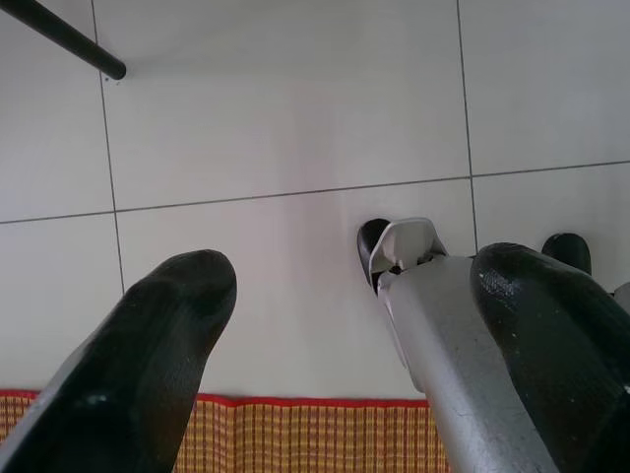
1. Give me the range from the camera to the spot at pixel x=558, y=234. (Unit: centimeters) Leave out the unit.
59.7
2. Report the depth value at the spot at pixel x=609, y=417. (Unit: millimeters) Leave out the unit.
60
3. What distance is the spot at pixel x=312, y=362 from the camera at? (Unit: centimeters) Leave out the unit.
62.6
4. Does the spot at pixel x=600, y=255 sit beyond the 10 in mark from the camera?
yes
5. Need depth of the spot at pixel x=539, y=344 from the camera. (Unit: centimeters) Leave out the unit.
7.5
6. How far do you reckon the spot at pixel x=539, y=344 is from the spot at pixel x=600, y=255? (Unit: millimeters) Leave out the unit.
645
